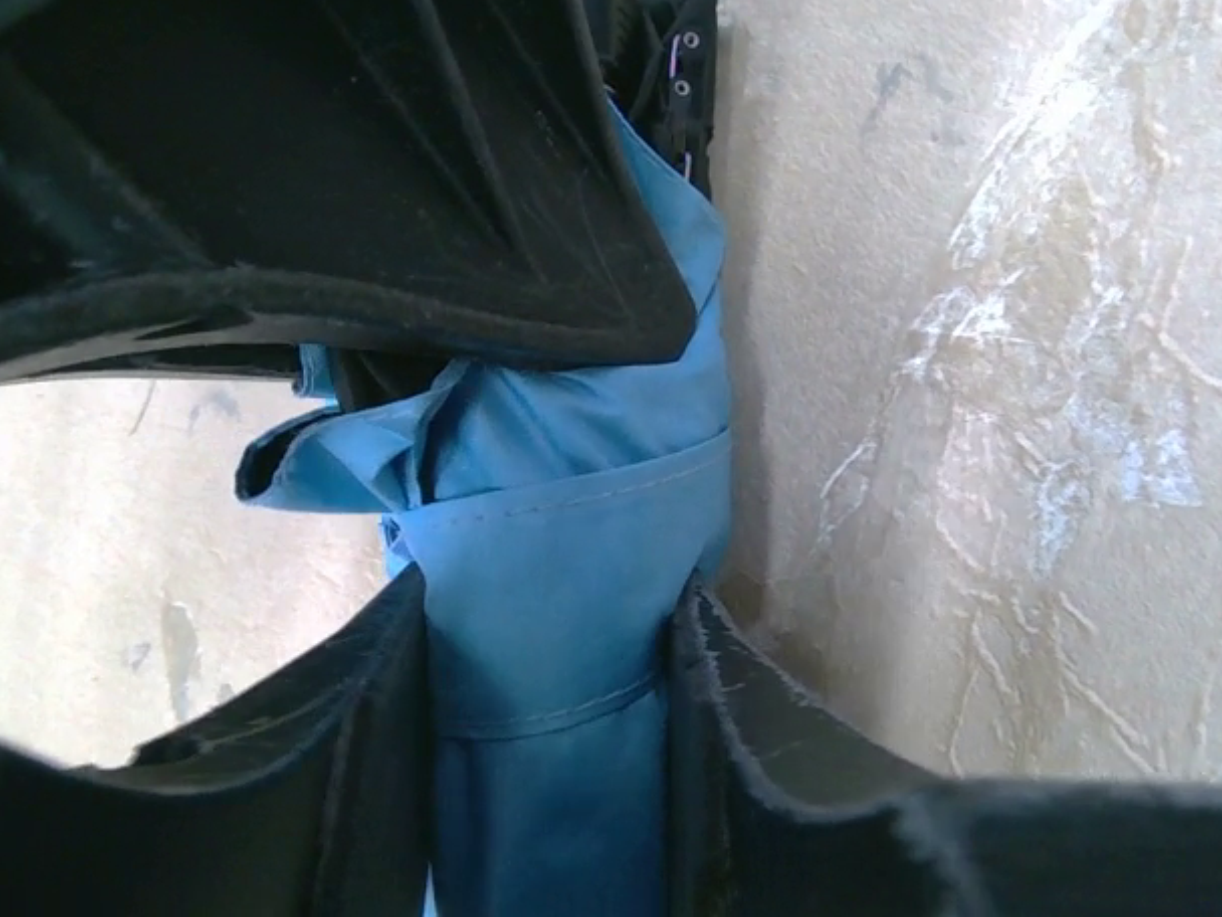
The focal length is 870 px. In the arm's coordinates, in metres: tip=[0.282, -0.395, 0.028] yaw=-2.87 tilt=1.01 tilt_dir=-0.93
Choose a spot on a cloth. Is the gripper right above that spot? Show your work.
Cloth: at (545, 479)
Spot straight below the gripper: (601, 577)
Error right in the picture ≈ 0.017 m (measured parallel to the ground, though from here the point appears left of the landing spot)
Error up in the picture ≈ 0.017 m
Picture right, in the arm's axes = (cos(yaw), sin(yaw)) = (cos(-2.87), sin(-2.87)) = (-0.963, -0.268)
Picture up, in the arm's axes = (-sin(yaw), cos(yaw)) = (0.268, -0.963)
Move = error right × picture right + error up × picture up = 0.017 × (-0.963, -0.268) + 0.017 × (0.268, -0.963) = (-0.012, -0.021) m
Goal = tip + move = (0.282, -0.395) + (-0.012, -0.021) = (0.270, -0.416) m
Distance to move = √((-0.012)² + (-0.021)²) = 0.024 m
Lined up (within 0.02 m)? 0.024 ≥ 0.02, so no
